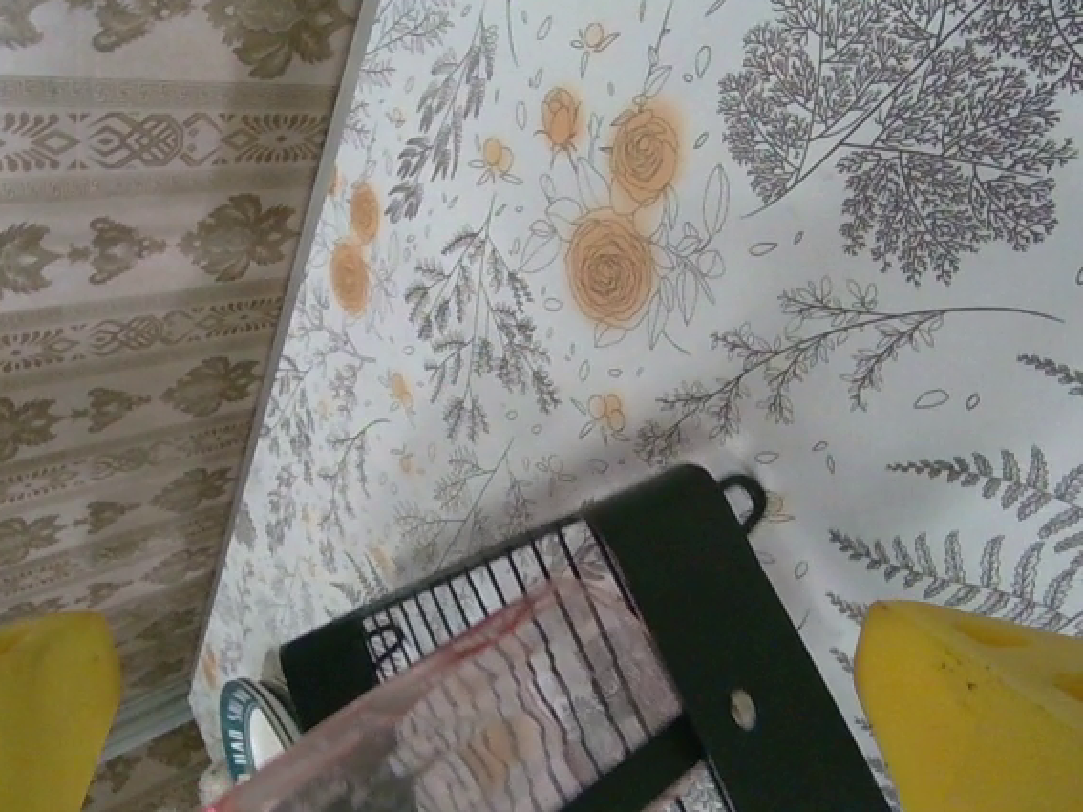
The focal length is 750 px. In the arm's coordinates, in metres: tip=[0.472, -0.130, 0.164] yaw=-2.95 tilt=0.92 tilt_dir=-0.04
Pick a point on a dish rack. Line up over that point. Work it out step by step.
Dish rack: pixel (759, 740)
Going straight down, the gripper lands at: (958, 402)
Error right in the image ≈ -0.011 m
Error up in the image ≈ -0.074 m
Image right, in the arm's axes = (cos(yaw), sin(yaw)) = (cos(-2.95), sin(-2.95)) = (-0.982, -0.190)
Image up, in the arm's axes = (-sin(yaw), cos(yaw)) = (0.190, -0.982)
Move = error right × image right + error up × image up = -0.011 × (-0.982, -0.190) + (-0.074) × (0.190, -0.982) = (-0.003, 0.075) m
New position = tip + move = (0.472, -0.130) + (-0.003, 0.075) = (0.469, -0.055) m
Distance to move = √((-0.003)² + 0.075²) = 0.075 m
Lined up to begin with (within 0.02 m)? 0.075 ≥ 0.02, so no
